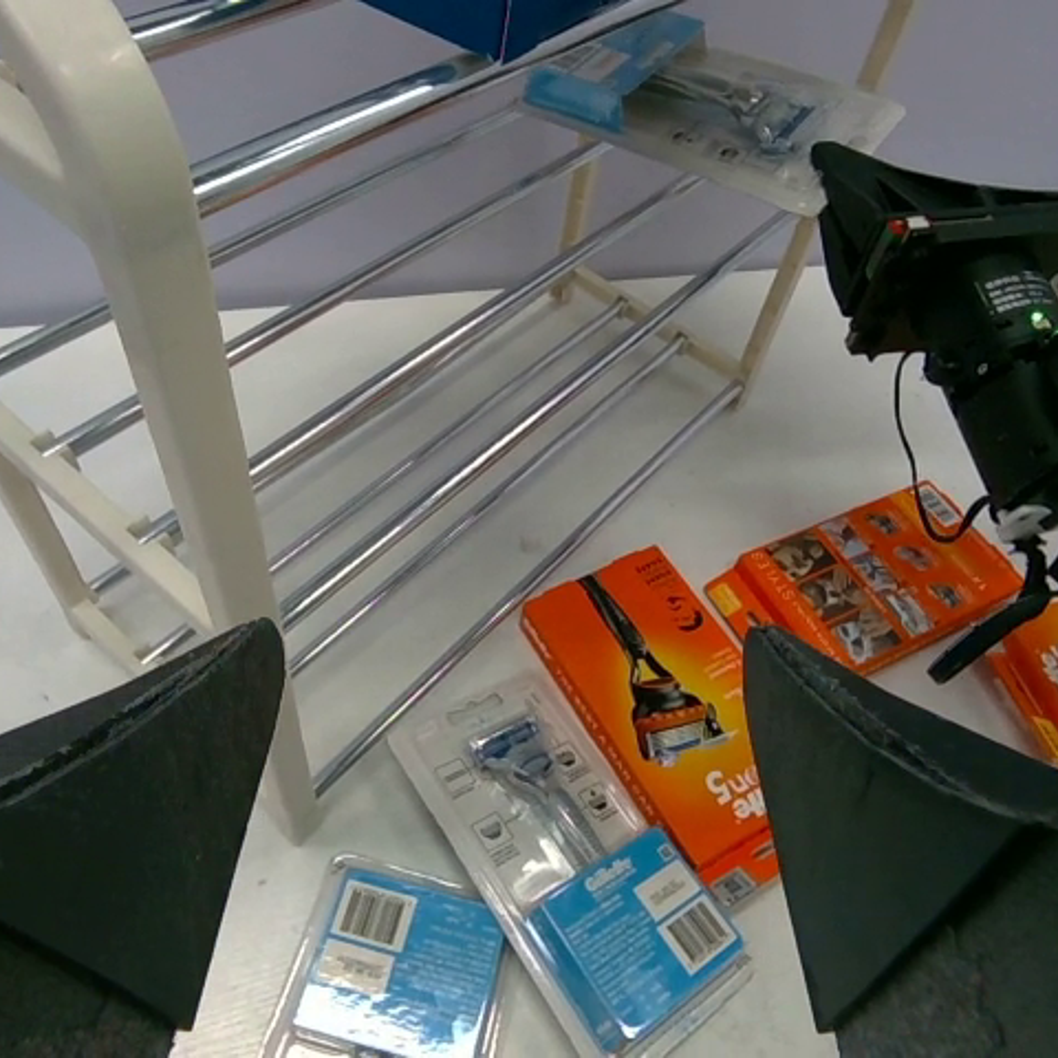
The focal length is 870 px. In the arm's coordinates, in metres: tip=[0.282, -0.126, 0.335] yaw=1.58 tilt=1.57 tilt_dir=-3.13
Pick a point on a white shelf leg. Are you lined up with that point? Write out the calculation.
White shelf leg: pixel (87, 76)
Spot straight below the gripper: (439, 999)
Gap right in the picture ≈ -0.079 m
Gap up in the picture ≈ 0.066 m
Picture right, in the arm's axes = (cos(yaw), sin(yaw)) = (cos(1.58), sin(1.58)) = (-0.009, 1.000)
Picture up, in the arm's axes = (-sin(yaw), cos(yaw)) = (-1.000, -0.009)
Move = gap right × picture right + gap up × picture up = -0.079 × (-0.009, 1.000) + 0.066 × (-1.000, -0.009) = (-0.065, -0.080) m
New position = tip + move = (0.282, -0.126) + (-0.065, -0.080) = (0.217, -0.206) m
Length of the move = √((-0.065)² + (-0.080)²) = 0.103 m
Lined up (within 0.02 m)? 0.103 ≥ 0.02, so no
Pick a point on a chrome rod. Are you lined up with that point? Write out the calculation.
Chrome rod: pixel (428, 682)
Spot straight below the gripper: (439, 999)
Gap right in the picture ≈ -0.020 m
Gap up in the picture ≈ 0.166 m
Picture right, in the arm's axes = (cos(yaw), sin(yaw)) = (cos(1.58), sin(1.58)) = (-0.009, 1.000)
Picture up, in the arm's axes = (-sin(yaw), cos(yaw)) = (-1.000, -0.009)
Move = gap right × picture right + gap up × picture up = -0.020 × (-0.009, 1.000) + 0.166 × (-1.000, -0.009) = (-0.166, -0.021) m
New position = tip + move = (0.282, -0.126) + (-0.166, -0.021) = (0.116, -0.147) m
Length of the move = √((-0.166)² + (-0.021)²) = 0.167 m
Lined up (within 0.02 m)? 0.167 ≥ 0.02, so no
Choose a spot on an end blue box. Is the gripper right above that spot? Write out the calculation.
End blue box: pixel (483, 34)
Spot straight below the gripper: (439, 999)
Gap right in the picture ≈ -0.018 m, after correcting for the viewing angle (in raw pixels, the point is right of the landing spot)
Gap up in the picture ≈ 0.137 m
Picture right, in the arm's axes = (cos(yaw), sin(yaw)) = (cos(1.58), sin(1.58)) = (-0.009, 1.000)
Picture up, in the arm's axes = (-sin(yaw), cos(yaw)) = (-1.000, -0.009)
Move = gap right × picture right + gap up × picture up = -0.018 × (-0.009, 1.000) + 0.137 × (-1.000, -0.009) = (-0.137, -0.019) m
New position = tip + move = (0.282, -0.126) + (-0.137, -0.019) = (0.145, -0.145) m
Length of the move = √((-0.137)² + (-0.019)²) = 0.138 m
Lined up (within 0.02 m)? 0.138 ≥ 0.02, so no
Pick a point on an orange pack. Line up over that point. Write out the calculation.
Orange pack: pixel (860, 585)
Spot straight below the gripper: (439, 999)
Gap right in the picture ≈ 0.243 m
Gap up in the picture ≈ 0.245 m
Picture right, in the arm's axes = (cos(yaw), sin(yaw)) = (cos(1.58), sin(1.58)) = (-0.009, 1.000)
Picture up, in the arm's axes = (-sin(yaw), cos(yaw)) = (-1.000, -0.009)
Move = gap right × picture right + gap up × picture up = 0.243 × (-0.009, 1.000) + 0.245 × (-1.000, -0.009) = (-0.247, 0.241) m
New position = tip + move = (0.282, -0.126) + (-0.247, 0.241) = (0.035, 0.115) m
Length of the move = √((-0.247)² + 0.241²) = 0.345 m
Lined up before moving (within 0.02 m)? 0.345 ≥ 0.02, so no
